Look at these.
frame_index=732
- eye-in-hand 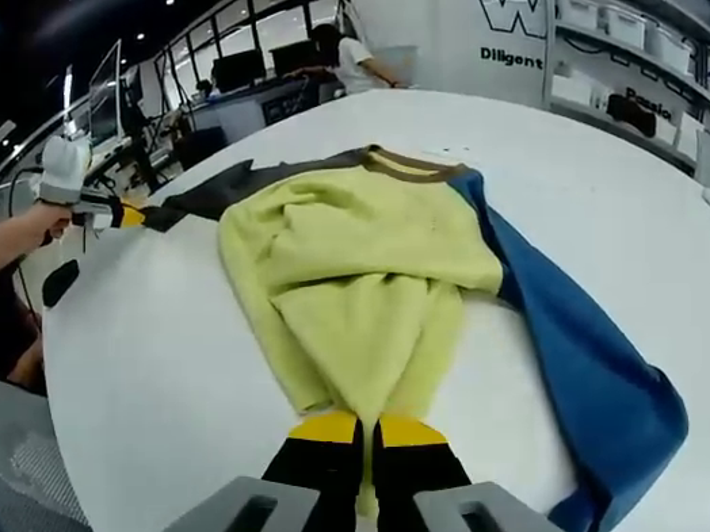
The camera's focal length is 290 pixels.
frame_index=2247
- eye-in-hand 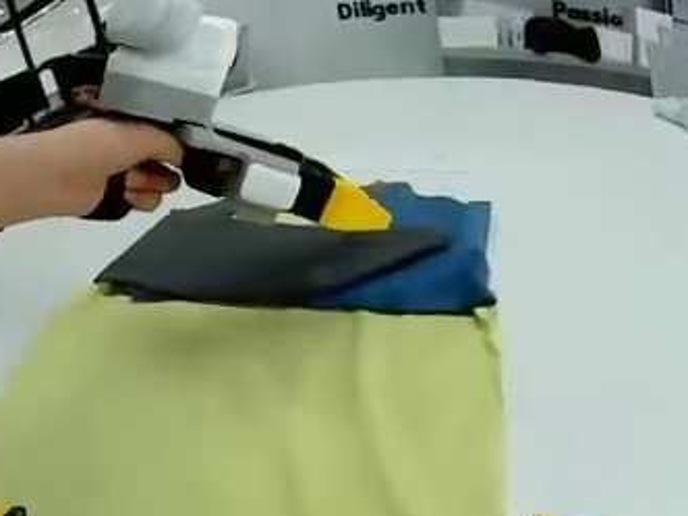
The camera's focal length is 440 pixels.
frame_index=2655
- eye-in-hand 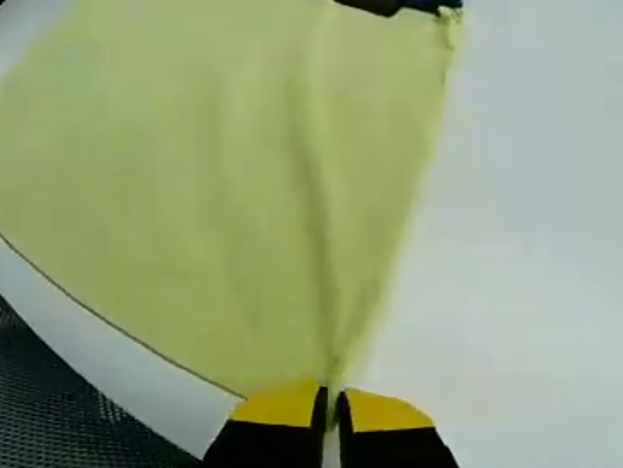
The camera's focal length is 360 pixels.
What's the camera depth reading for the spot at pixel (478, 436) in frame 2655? 4.2 inches
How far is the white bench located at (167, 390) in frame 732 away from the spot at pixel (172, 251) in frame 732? 7.3 inches
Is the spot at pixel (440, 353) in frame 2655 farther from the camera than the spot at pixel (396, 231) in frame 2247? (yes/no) no
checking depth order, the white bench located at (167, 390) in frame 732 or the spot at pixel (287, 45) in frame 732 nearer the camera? the white bench located at (167, 390) in frame 732
